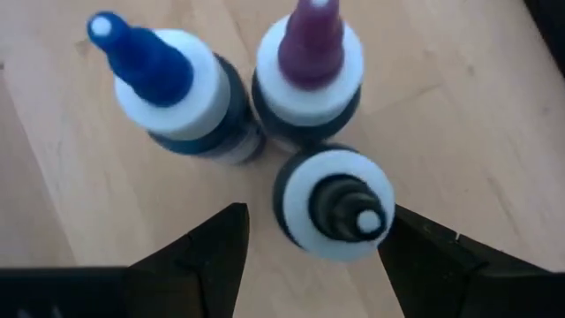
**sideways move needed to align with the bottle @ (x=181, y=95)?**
1.4 inches left

